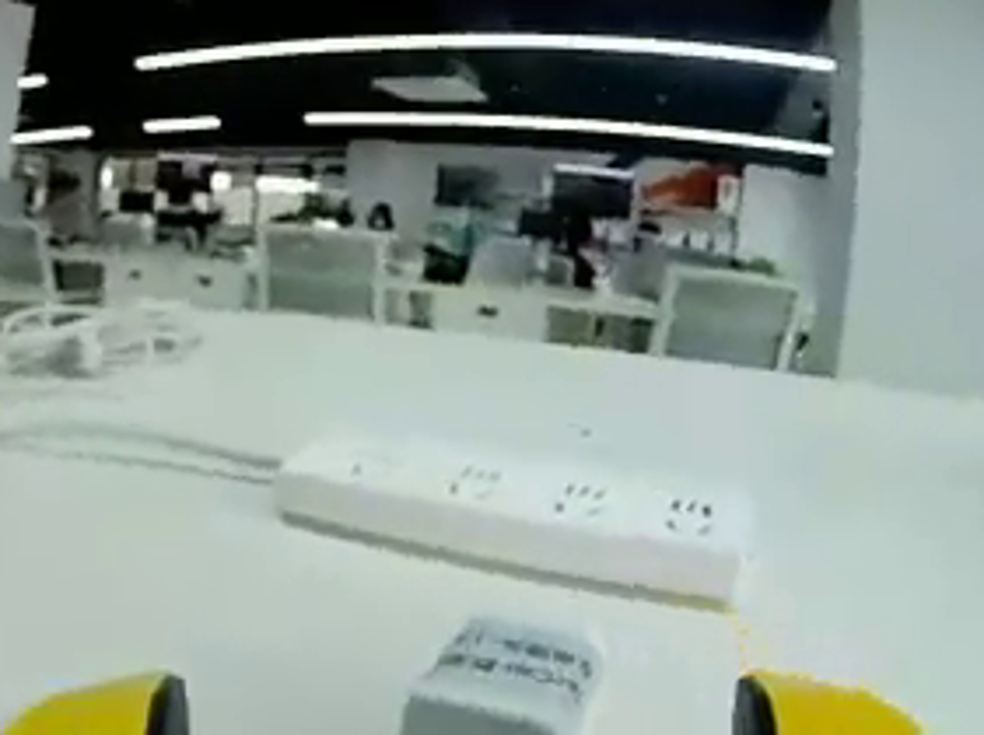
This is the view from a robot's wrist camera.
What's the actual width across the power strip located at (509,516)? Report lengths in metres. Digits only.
0.05
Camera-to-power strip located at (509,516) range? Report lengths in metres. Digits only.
0.30
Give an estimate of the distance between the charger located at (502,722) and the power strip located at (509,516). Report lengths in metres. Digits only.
0.16
